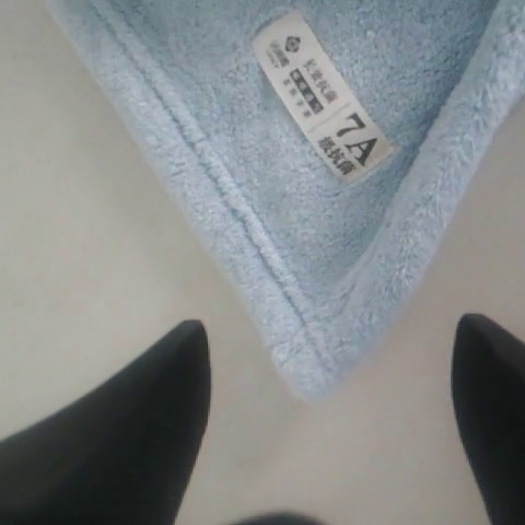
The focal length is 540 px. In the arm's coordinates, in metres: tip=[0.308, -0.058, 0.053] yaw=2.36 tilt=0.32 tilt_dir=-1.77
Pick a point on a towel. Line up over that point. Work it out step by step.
Towel: pixel (316, 131)
Where the gripper would land: (367, 319)
Offset right in the image: about -0.017 m
Offset up in the image: about 0.062 m
Image right, in the arm's axes = (cos(yaw), sin(yaw)) = (cos(2.36), sin(2.36)) = (-0.710, 0.704)
Image up, in the arm's axes = (-sin(yaw), cos(yaw)) = (-0.704, -0.710)
Move = offset right * image right + offset up * image up = -0.017 * (-0.710, 0.704) + 0.062 * (-0.704, -0.710) = (-0.032, -0.056) m
New position = tip + move = (0.308, -0.058) + (-0.032, -0.056) = (0.276, -0.114) m
Distance to move = sqrt((-0.032)^2 + (-0.056)^2) = 0.064 m
Lined up already (within 0.02 m)? 0.064 >= 0.02, so no
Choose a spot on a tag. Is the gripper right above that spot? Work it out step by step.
Tag: pixel (316, 95)
Where the gripper would land: (367, 319)
Offset right in the image: about -0.018 m
Offset up in the image: about 0.074 m
Image right, in the arm's axes = (cos(yaw), sin(yaw)) = (cos(2.36), sin(2.36)) = (-0.710, 0.704)
Image up, in the arm's axes = (-sin(yaw), cos(yaw)) = (-0.704, -0.710)
Move = offset right * image right + offset up * image up = -0.018 * (-0.710, 0.704) + 0.074 * (-0.704, -0.710) = (-0.039, -0.065) m
New position = tip + move = (0.308, -0.058) + (-0.039, -0.065) = (0.269, -0.123) m
Distance to move = sqrt((-0.039)^2 + (-0.065)^2) = 0.076 m
Lined up (within 0.02 m)? 0.076 >= 0.02, so no
